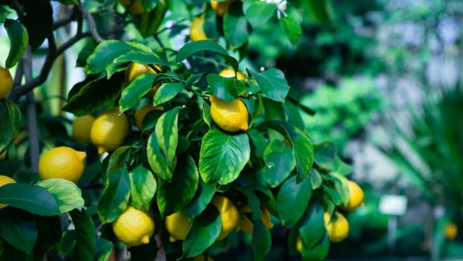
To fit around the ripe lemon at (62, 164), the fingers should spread five centimetres.
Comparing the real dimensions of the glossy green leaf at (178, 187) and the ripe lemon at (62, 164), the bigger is the glossy green leaf.
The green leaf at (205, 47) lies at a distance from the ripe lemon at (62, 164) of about thirty-three centimetres.
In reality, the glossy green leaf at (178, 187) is six centimetres wide.
